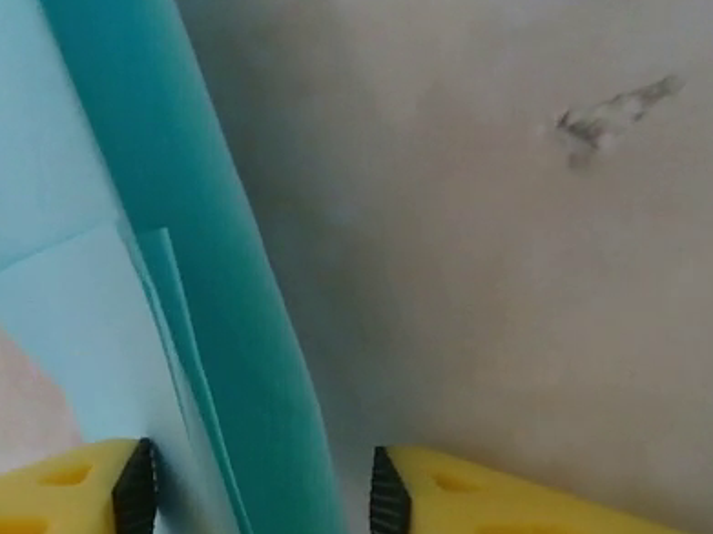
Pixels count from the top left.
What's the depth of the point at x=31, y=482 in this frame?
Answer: 7.5 centimetres
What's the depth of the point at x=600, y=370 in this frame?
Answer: 8.4 centimetres
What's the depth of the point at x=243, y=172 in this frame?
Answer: 9.8 centimetres
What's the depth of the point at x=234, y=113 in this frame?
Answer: 9.5 centimetres
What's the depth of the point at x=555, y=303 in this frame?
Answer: 8.4 centimetres
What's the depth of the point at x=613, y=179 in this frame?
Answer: 7.6 centimetres
